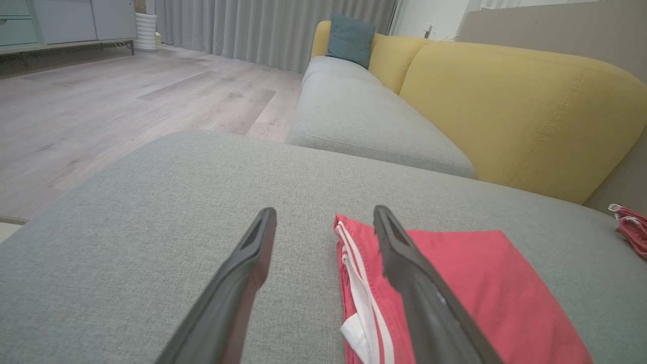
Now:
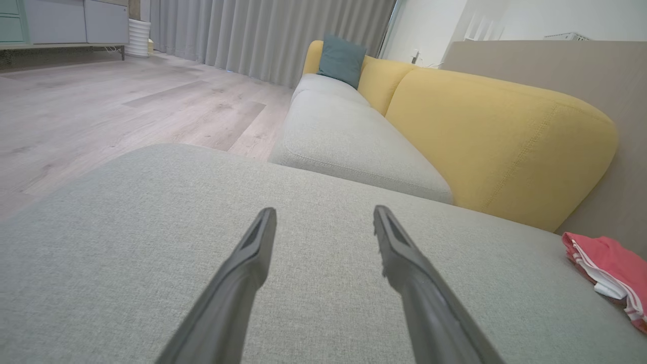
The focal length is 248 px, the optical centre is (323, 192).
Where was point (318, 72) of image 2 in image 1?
[327, 53]
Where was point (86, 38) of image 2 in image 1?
[96, 35]
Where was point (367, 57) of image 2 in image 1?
[377, 35]
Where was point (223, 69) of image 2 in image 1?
[230, 57]
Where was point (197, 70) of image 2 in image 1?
[205, 60]
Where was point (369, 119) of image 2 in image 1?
[383, 98]
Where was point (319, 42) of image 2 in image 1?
[327, 23]
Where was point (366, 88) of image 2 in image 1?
[378, 67]
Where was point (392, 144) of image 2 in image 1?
[410, 122]
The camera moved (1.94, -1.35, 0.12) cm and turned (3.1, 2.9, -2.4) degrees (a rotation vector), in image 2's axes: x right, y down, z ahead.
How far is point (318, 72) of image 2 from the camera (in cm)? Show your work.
In image 1: (327, 53)
Lens distortion: small
Without the rotation = (327, 53) rotated by (-3.1, -2.9, 2.4) degrees = (320, 70)
Disparity in x = 320 - 318 = 2 px, too small to triangulate
Estimated depth ~ 258.6 cm
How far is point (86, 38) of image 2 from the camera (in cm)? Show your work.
In image 1: (96, 35)
Lens distortion: too large to triangulate
Estimated depth ~ 187.3 cm
